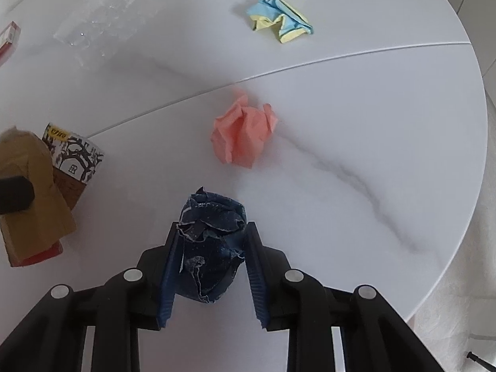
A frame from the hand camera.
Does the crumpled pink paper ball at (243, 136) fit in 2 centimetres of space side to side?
Nope.
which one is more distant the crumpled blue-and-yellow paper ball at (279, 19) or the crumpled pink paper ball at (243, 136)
The crumpled blue-and-yellow paper ball.
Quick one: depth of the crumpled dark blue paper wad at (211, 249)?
Roughly 10.4 centimetres.
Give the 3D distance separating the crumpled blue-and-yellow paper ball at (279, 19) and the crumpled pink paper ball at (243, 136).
Roughly 11.6 centimetres.
